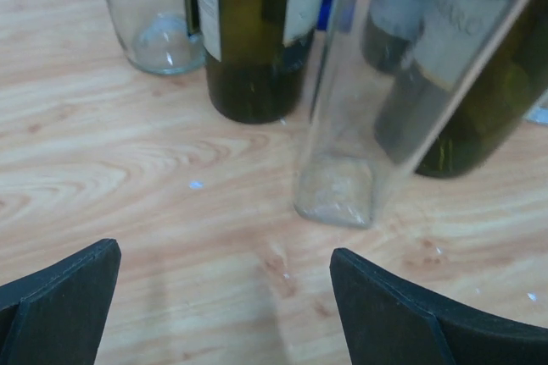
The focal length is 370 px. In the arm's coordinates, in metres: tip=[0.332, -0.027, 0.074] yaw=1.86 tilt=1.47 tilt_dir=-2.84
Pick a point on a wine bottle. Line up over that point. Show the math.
Wine bottle: at (259, 31)
Going straight down, the gripper lands at: (232, 305)
Gap right in the image ≈ 0.017 m
Gap up in the image ≈ 0.130 m
Image right, in the arm's axes = (cos(yaw), sin(yaw)) = (cos(1.86), sin(1.86)) = (-0.285, 0.958)
Image up, in the arm's axes = (-sin(yaw), cos(yaw)) = (-0.958, -0.285)
Move = gap right × image right + gap up × image up = 0.017 × (-0.285, 0.958) + 0.130 × (-0.958, -0.285) = (-0.129, -0.021) m
New position = tip + move = (0.332, -0.027) + (-0.129, -0.021) = (0.203, -0.048) m
Length of the move = √((-0.129)² + (-0.021)²) = 0.131 m
Already lined up (within 0.02 m)? 0.131 ≥ 0.02, so no
